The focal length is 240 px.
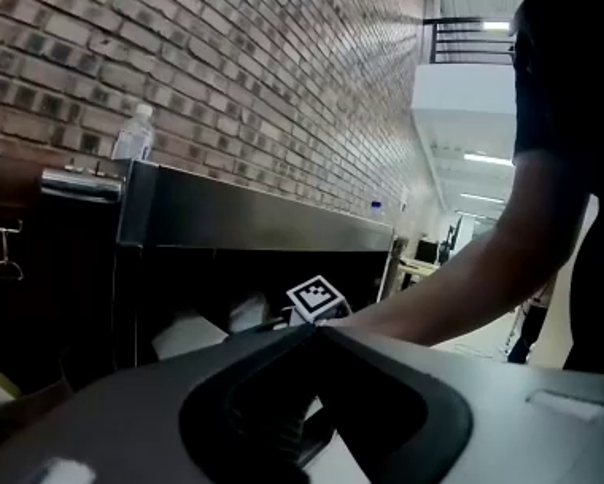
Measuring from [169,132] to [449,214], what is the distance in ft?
17.809

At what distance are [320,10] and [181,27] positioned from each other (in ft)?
2.539

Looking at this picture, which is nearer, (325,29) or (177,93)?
(177,93)

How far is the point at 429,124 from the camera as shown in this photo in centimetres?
254.4

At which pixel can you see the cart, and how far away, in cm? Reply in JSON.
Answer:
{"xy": [251, 230], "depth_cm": 30.9}

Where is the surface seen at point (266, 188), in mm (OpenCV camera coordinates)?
(-148, -217, 959)

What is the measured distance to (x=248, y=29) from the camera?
0.648 metres

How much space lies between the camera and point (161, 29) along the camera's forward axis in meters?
0.453

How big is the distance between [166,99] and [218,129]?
196 millimetres

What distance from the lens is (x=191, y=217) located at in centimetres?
24.1

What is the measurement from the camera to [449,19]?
2.001 meters

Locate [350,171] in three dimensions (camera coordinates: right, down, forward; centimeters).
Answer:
(31.9, -46.5, 150.9)

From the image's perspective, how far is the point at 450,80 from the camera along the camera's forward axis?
2.000 m

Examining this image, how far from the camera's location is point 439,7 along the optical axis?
2281 millimetres

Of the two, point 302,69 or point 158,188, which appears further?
point 302,69

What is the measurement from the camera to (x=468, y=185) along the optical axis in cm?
390.3

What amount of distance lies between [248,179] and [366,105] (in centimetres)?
112.1

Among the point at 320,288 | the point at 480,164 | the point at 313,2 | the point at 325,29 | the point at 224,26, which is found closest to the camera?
the point at 320,288
